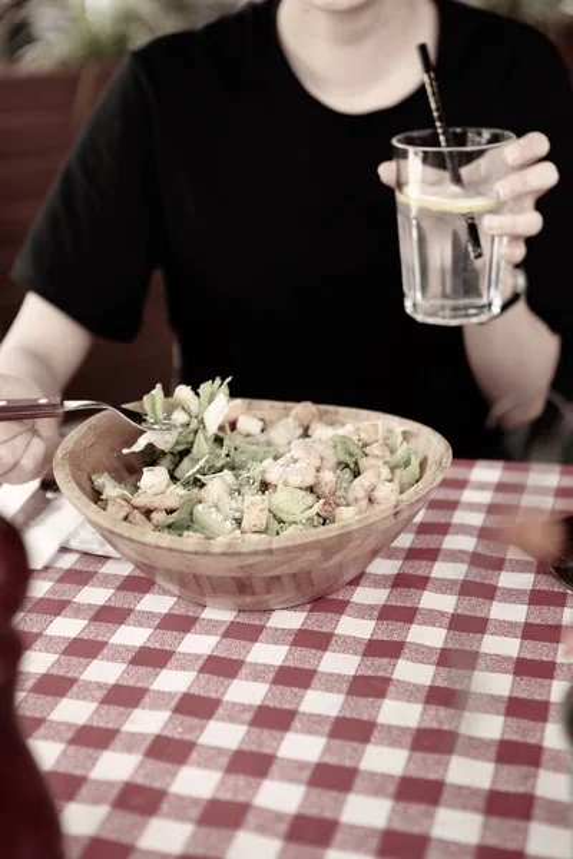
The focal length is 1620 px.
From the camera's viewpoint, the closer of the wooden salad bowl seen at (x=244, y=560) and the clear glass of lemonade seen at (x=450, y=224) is the wooden salad bowl.
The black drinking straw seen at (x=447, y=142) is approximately 0.006 meters in width.
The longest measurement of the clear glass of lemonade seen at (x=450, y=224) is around 0.130 meters.
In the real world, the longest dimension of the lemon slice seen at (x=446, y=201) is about 0.067 meters.
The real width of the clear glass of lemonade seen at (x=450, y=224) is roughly 0.073 meters.
